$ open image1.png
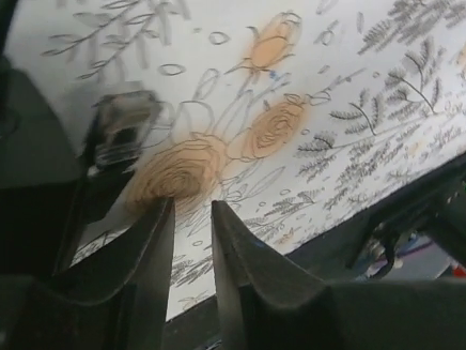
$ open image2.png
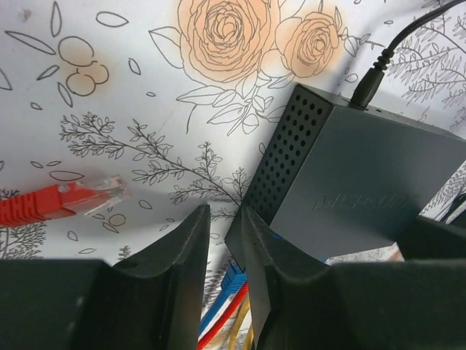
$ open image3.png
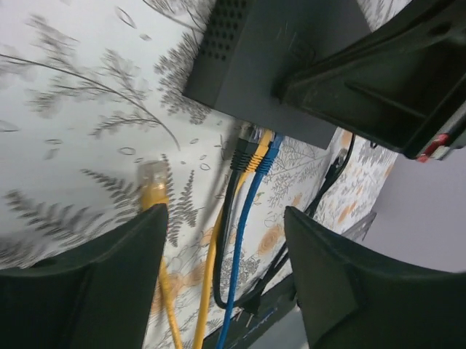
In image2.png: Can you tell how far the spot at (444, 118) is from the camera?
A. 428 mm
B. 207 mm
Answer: B
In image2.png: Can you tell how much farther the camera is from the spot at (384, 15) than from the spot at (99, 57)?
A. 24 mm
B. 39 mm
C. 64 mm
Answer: B
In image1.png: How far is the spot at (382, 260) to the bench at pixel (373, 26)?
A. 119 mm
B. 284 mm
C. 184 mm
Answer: B
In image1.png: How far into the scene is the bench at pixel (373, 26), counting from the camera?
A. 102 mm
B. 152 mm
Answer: B
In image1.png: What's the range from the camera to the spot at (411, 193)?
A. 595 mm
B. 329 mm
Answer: B
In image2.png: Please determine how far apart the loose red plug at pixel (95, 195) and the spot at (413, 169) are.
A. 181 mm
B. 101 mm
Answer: A
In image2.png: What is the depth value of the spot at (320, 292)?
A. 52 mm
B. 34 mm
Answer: B
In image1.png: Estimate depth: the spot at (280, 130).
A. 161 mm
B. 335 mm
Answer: A
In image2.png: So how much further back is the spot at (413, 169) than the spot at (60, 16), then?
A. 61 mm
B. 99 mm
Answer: B
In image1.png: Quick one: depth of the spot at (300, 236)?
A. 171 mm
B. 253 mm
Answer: B
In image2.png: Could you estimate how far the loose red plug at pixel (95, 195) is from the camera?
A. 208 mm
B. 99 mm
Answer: B
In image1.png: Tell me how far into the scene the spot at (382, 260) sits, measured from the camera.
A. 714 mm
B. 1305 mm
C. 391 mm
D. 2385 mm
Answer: C
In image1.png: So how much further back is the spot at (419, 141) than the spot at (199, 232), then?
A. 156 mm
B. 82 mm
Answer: B
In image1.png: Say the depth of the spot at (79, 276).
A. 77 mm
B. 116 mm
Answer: A
